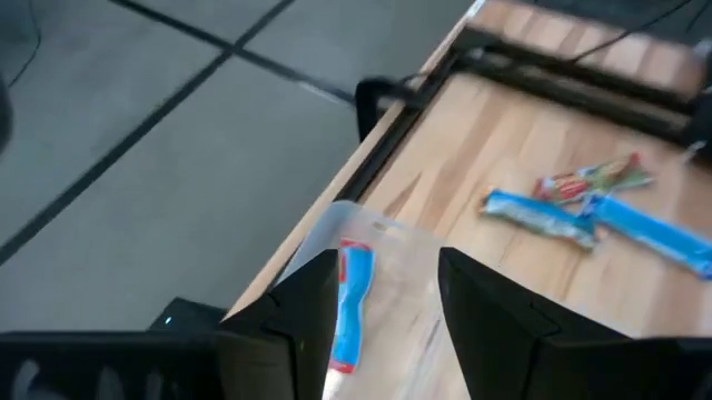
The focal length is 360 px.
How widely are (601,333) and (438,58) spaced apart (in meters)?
0.54

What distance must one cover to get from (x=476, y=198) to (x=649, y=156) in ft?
0.75

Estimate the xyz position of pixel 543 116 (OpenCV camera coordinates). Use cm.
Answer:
(25.3, -12.0, 49.1)

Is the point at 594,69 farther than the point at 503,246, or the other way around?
the point at 594,69

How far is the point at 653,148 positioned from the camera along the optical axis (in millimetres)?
453

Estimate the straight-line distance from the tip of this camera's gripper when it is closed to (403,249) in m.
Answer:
0.30

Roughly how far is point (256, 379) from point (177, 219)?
60.97 inches

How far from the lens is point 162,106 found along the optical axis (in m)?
1.75

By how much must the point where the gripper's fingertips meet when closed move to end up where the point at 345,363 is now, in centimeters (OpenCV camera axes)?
(-2.2, 12.8, 21.9)

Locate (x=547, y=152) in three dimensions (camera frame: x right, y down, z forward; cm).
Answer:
(24.3, -6.5, 46.1)

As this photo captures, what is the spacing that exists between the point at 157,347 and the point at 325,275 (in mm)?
52

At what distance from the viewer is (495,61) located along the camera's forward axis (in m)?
0.54

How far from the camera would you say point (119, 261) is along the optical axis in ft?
4.43

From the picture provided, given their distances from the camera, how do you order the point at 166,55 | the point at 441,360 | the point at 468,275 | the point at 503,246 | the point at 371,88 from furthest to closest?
the point at 166,55, the point at 371,88, the point at 503,246, the point at 441,360, the point at 468,275

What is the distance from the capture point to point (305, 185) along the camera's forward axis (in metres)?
1.47

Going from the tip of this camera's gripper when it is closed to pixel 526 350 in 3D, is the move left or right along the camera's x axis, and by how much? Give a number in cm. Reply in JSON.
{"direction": "right", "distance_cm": 1.8}

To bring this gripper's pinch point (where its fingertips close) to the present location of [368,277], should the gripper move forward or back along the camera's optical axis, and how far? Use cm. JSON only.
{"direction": "forward", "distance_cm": 26.1}

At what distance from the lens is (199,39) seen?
199.0cm

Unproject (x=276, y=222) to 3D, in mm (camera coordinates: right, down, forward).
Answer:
(-317, 74, 1387)

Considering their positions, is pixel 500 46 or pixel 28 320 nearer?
pixel 500 46

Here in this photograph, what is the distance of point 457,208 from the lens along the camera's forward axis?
1.413 feet

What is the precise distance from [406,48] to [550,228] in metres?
1.66

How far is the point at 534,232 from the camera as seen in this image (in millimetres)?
408

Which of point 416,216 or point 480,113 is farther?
point 480,113

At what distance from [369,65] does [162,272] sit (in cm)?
131.7

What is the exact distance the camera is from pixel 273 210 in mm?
1413

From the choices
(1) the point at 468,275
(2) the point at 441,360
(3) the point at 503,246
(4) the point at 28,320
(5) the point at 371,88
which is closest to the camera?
(1) the point at 468,275
